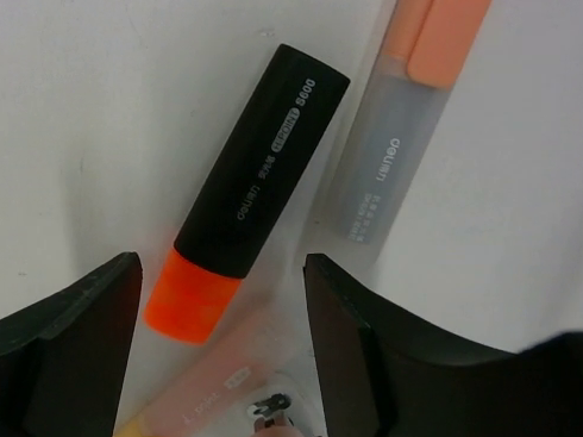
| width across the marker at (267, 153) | 1 in. |
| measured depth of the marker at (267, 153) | 5 in. |
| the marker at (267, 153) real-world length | 4 in. |
